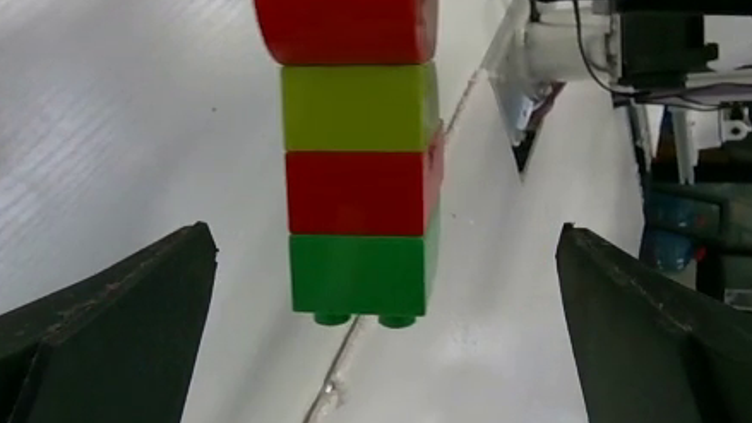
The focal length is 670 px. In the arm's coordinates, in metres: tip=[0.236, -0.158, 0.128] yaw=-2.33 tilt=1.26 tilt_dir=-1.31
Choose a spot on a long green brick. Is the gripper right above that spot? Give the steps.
Long green brick: pixel (346, 278)
Spot straight below the gripper: (367, 243)
Offset right in the picture ~ 0.002 m
Offset up in the picture ~ -0.008 m
Picture right, in the arm's axes = (cos(yaw), sin(yaw)) = (cos(-2.33), sin(-2.33)) = (-0.688, -0.725)
Picture up, in the arm's axes = (-sin(yaw), cos(yaw)) = (0.725, -0.688)
Move = offset right * picture right + offset up * picture up = 0.002 * (-0.688, -0.725) + (-0.008) * (0.725, -0.688) = (-0.007, 0.004) m
Target = tip + move = (0.236, -0.158) + (-0.007, 0.004) = (0.229, -0.154) m
Distance to move = sqrt((-0.007)**2 + 0.004**2) = 0.008 m
Lined up (within 0.02 m)? 0.008 < 0.02, so yes
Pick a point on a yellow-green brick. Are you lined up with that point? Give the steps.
Yellow-green brick: pixel (365, 107)
Spot straight below the gripper: (367, 243)
Offset right in the picture ~ -0.005 m
Offset up in the picture ~ 0.030 m
Picture right, in the arm's axes = (cos(yaw), sin(yaw)) = (cos(-2.33), sin(-2.33)) = (-0.688, -0.725)
Picture up, in the arm's axes = (-sin(yaw), cos(yaw)) = (0.725, -0.688)
Move = offset right * picture right + offset up * picture up = -0.005 * (-0.688, -0.725) + 0.030 * (0.725, -0.688) = (0.025, -0.017) m
Target = tip + move = (0.236, -0.158) + (0.025, -0.017) = (0.261, -0.175) m
Distance to move = sqrt(0.025**2 + (-0.017)**2) = 0.030 m
Lined up (within 0.02 m)? 0.030 >= 0.02, so no
